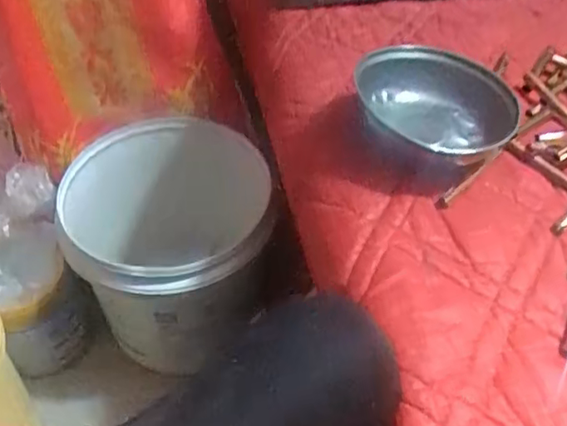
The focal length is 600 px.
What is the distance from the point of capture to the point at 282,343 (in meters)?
0.819

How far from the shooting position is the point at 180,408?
87.8cm

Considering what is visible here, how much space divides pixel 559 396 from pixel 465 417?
65 mm

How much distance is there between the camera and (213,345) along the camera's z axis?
813mm

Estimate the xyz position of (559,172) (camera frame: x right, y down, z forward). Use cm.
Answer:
(23.9, -3.5, 52.0)

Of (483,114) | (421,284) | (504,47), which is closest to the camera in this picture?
(421,284)

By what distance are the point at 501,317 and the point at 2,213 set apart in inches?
27.87

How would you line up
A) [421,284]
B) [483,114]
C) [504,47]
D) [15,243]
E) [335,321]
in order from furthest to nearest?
[15,243], [335,321], [504,47], [483,114], [421,284]

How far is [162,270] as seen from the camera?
0.680 metres

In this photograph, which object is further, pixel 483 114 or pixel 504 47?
pixel 504 47

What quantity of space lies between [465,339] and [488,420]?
5.6cm

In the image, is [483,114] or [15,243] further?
[15,243]

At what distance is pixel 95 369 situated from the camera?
2.786ft

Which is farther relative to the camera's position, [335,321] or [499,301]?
[335,321]

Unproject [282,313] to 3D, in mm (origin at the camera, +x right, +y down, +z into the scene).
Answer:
(-2, 127, 763)

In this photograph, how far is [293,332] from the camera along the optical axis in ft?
2.583

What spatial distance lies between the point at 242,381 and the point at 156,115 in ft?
1.350

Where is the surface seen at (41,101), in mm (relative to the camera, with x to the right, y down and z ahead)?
(-374, -173, 931)

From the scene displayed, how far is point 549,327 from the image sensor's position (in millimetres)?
423

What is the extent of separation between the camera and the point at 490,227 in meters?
0.470

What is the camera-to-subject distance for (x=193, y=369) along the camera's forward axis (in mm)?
852

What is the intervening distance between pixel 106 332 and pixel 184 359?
0.112 meters

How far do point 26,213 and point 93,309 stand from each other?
0.167 meters
